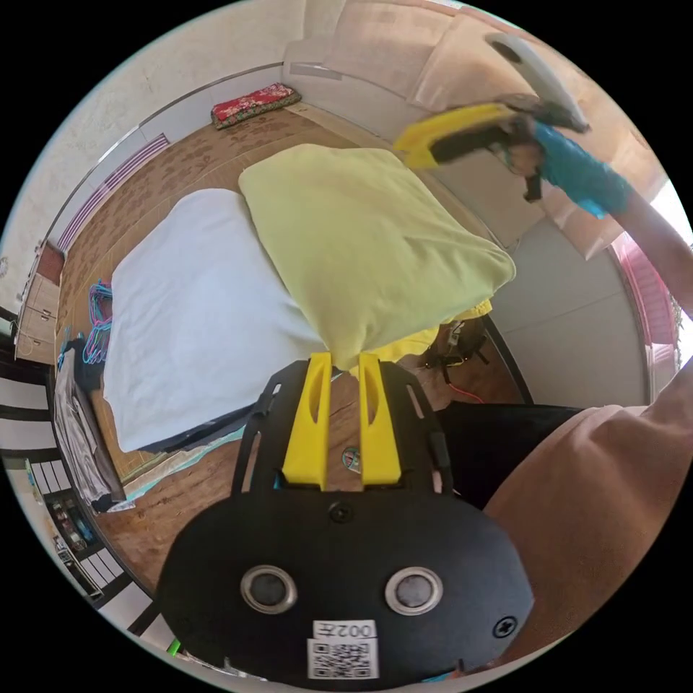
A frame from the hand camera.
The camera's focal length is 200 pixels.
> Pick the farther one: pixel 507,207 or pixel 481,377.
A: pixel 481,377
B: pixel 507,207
A
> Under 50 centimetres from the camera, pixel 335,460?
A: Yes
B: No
B
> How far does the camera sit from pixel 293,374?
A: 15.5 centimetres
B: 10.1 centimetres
B
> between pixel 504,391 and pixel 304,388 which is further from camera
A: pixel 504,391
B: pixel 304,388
A
